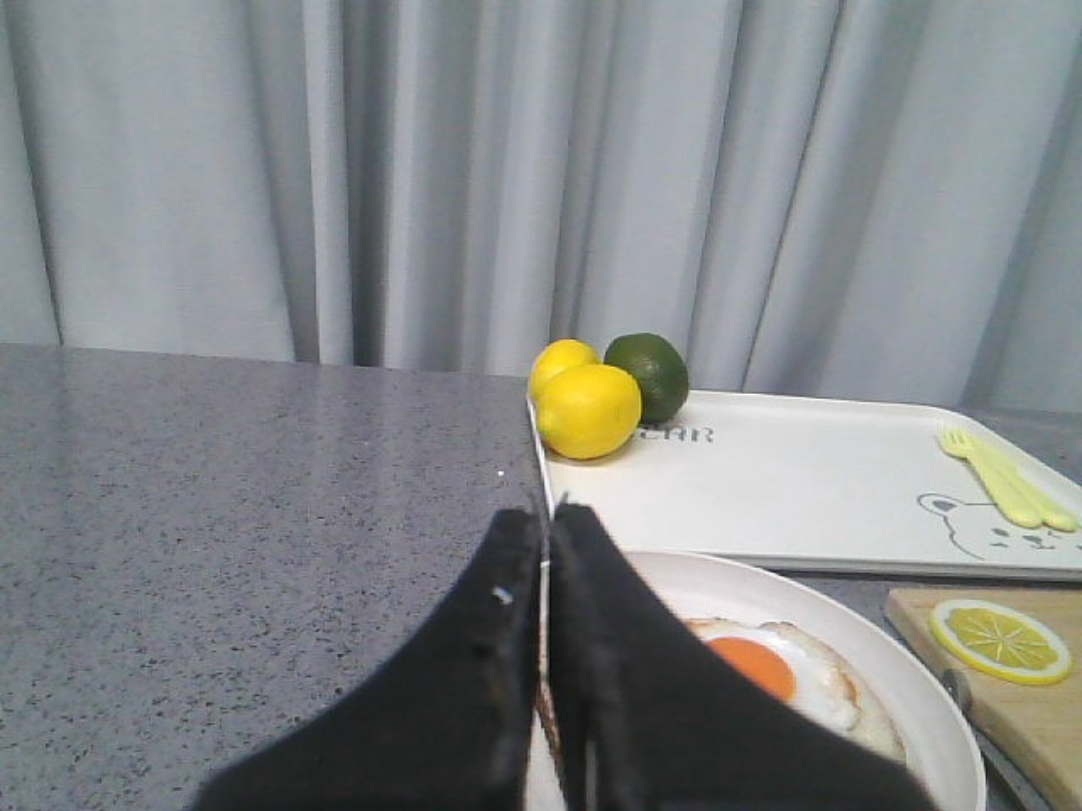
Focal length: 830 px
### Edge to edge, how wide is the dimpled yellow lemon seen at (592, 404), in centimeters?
7.1 centimeters.

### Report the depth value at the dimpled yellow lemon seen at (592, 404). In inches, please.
21.5 inches.

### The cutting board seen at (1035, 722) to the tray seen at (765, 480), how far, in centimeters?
24.8 centimeters.

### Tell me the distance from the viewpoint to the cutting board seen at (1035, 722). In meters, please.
0.334 meters.

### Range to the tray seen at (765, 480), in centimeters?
56.9 centimeters.

